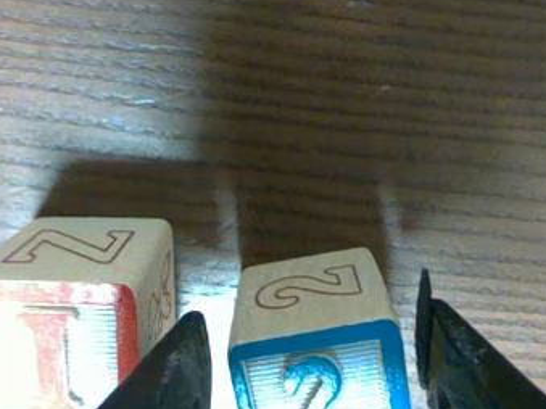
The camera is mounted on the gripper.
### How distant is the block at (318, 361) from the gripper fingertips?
0.3 inches

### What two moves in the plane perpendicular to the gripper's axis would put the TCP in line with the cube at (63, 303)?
left by 1.5 inches, up by 0.6 inches

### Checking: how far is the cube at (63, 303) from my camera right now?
3.3 inches

